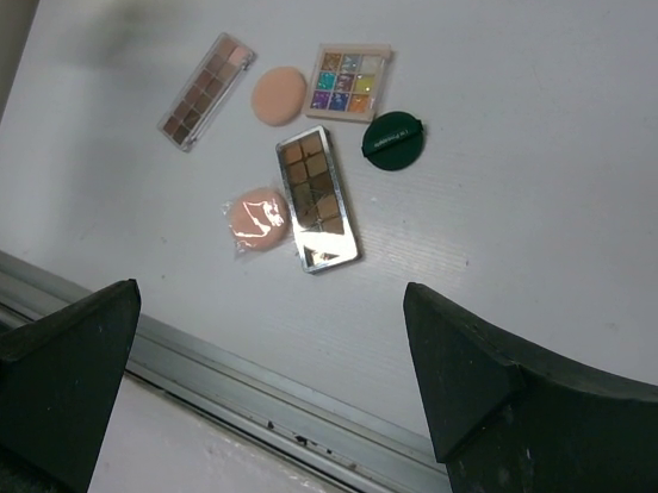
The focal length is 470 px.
A grasp on the brown palette near (x=326, y=239) requires a jaw opening of about 5.0cm.
Measured across, the dark green compact comes to 5.2cm.
The longest side of the brown palette near (x=326, y=239) is approximately 12.8cm.
